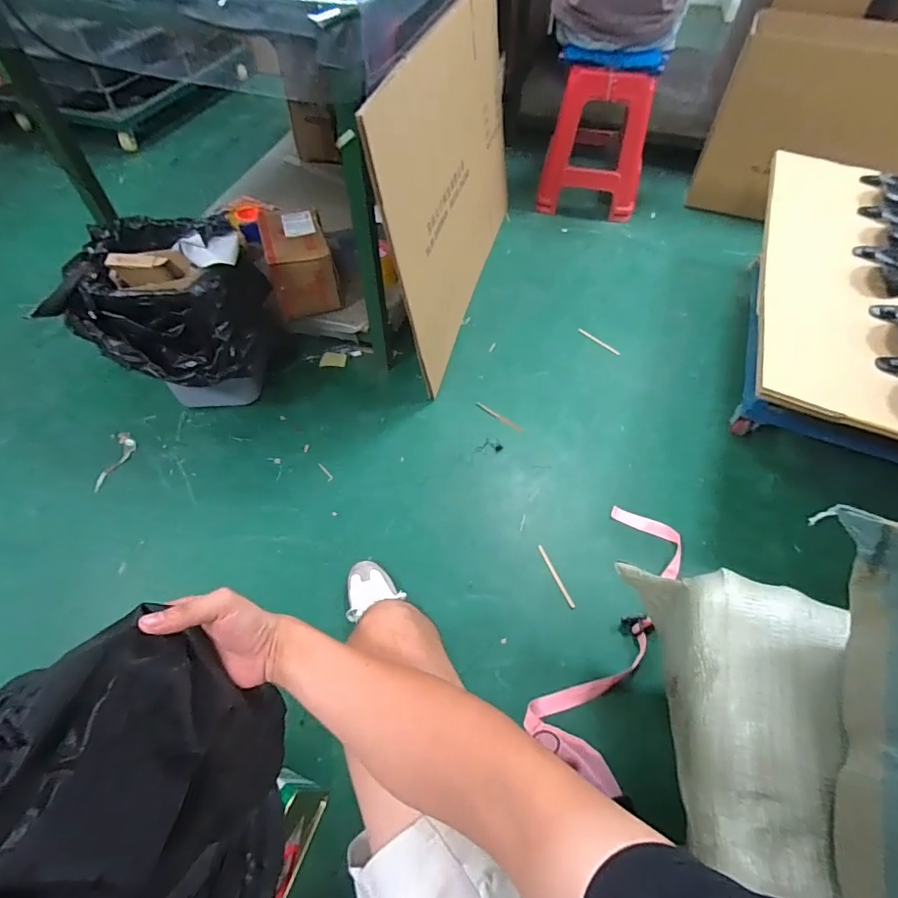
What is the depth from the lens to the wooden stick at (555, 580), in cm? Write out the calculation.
Opposite edges: (538, 544), (573, 609)
Real size across the view ≈ 15.9 cm
Size in the image = √((573 − 538)² + (609 − 544)²) = 74 px
Focal length ≈ 490 px
Depth = focal length × real size / size in the image = 490 × 15.9 / 74 = 105.3 cm
